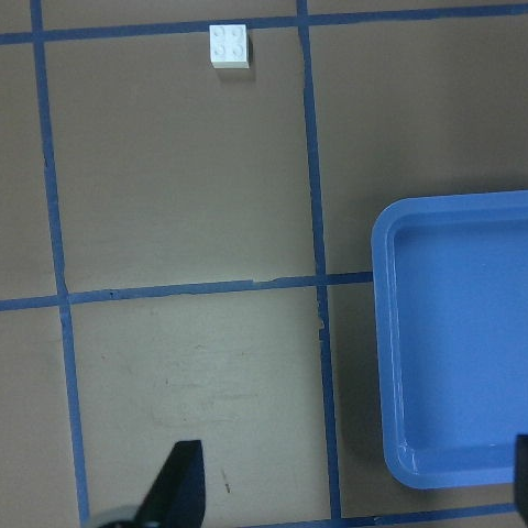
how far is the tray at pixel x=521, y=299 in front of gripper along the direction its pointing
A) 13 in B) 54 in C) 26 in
A
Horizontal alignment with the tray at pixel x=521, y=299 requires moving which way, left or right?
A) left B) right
B
